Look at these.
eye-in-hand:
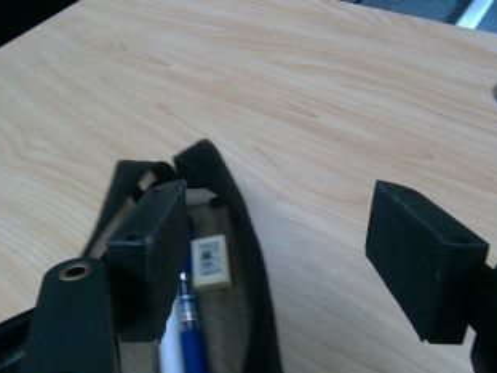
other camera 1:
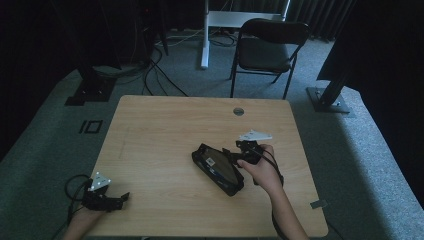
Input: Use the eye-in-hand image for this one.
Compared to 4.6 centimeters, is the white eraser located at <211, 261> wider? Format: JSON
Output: {"answer": false}
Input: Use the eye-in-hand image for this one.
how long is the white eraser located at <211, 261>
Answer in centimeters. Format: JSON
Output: {"answer_cm": 3.5}
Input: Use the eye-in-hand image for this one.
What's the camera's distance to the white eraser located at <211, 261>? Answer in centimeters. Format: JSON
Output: {"answer_cm": 22.4}
